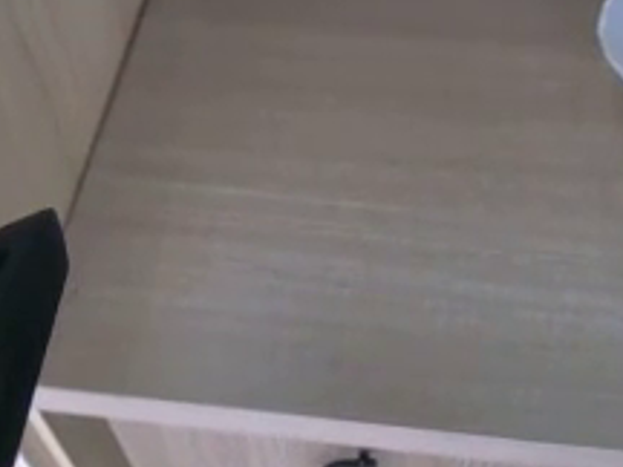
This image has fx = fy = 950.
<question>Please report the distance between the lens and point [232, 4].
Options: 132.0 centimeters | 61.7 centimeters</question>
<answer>61.7 centimeters</answer>
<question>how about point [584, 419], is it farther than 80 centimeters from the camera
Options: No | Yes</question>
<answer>No</answer>
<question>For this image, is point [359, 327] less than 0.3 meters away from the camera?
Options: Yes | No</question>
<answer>No</answer>
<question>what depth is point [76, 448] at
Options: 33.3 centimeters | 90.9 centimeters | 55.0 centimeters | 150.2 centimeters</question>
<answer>55.0 centimeters</answer>
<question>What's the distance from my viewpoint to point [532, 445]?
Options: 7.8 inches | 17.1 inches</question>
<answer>17.1 inches</answer>
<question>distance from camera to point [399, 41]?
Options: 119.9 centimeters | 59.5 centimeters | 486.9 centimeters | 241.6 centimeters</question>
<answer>59.5 centimeters</answer>
